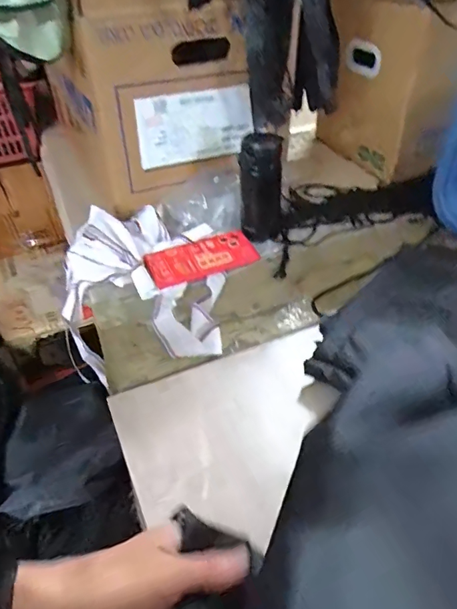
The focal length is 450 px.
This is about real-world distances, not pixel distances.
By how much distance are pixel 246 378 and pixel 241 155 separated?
0.355m

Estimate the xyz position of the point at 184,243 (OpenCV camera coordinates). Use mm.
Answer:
(-68, -94, 698)

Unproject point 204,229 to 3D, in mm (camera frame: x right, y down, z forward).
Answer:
(-36, -114, 688)

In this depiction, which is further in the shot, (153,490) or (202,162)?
(202,162)

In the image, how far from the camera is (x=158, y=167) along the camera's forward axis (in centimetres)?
70.1

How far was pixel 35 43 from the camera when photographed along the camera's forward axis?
0.631m

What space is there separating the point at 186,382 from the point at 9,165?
85.7 cm

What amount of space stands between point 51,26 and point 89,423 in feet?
2.033

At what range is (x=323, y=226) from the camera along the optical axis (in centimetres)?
76.0

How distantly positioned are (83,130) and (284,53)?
1.594ft

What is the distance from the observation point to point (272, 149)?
62.8 cm

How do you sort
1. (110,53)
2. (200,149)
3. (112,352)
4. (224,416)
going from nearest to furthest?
(224,416) → (112,352) → (110,53) → (200,149)

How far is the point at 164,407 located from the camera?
18.83 inches

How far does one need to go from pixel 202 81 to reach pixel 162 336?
0.372 m

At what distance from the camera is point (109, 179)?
3.531 ft

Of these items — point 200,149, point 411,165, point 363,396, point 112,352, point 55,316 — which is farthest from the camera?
point 55,316

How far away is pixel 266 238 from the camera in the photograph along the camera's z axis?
0.722m

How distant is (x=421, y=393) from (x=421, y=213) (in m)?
0.633

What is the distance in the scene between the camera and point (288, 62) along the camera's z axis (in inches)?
25.37

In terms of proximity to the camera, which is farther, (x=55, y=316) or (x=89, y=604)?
(x=55, y=316)

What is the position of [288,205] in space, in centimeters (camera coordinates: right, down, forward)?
(10.7, -17.5, 79.8)

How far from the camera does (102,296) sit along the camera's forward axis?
0.636 meters

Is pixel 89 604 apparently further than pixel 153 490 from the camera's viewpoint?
No
